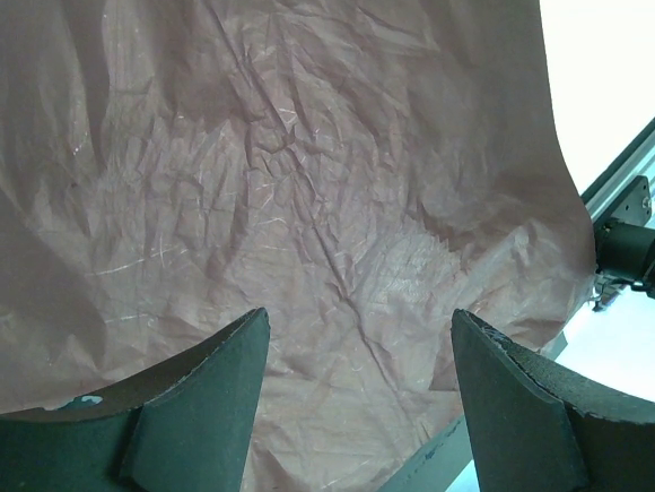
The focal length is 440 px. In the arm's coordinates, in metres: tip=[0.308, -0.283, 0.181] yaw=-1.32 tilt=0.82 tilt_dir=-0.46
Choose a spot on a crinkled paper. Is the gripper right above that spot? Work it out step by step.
Crinkled paper: pixel (317, 193)
Spot straight below the gripper: (215, 233)
Gap right in the image ≈ 0.072 m
Gap up in the image ≈ 0.019 m
Image right, in the arm's axes = (cos(yaw), sin(yaw)) = (cos(-1.32), sin(-1.32)) = (0.248, -0.969)
Image up, in the arm's axes = (-sin(yaw), cos(yaw)) = (0.969, 0.248)
Move = gap right · image right + gap up · image up = 0.072 · (0.248, -0.969) + 0.019 · (0.969, 0.248) = (0.036, -0.065) m
Goal = tip + move = (0.308, -0.283) + (0.036, -0.065) = (0.344, -0.348) m
Distance to move = √(0.036² + (-0.065)²) = 0.074 m
Lined up (within 0.02 m)? 0.074 ≥ 0.02, so no
